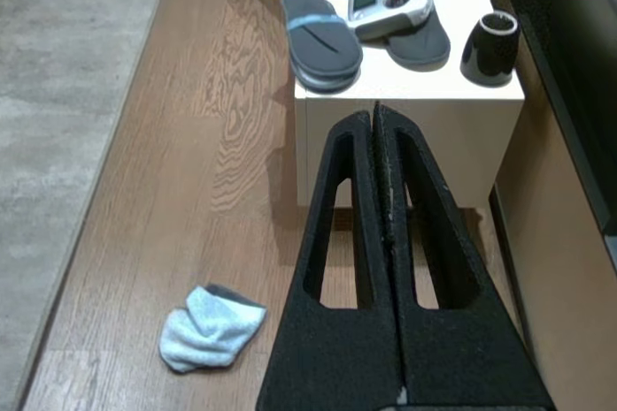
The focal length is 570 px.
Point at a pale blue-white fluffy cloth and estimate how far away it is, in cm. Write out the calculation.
Position in the image: (208, 331)
Edges: (175, 370), (235, 293)
Size in the image = √((235 - 175)² + (370 - 293)²) = 98 px
True size ≈ 17.6 cm
Distance = focal length · true size / size in the image = 570 · 17.6 / 98 = 102.4 cm
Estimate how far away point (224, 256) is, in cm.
117.6
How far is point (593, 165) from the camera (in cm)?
84.9
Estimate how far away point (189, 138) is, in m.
1.41
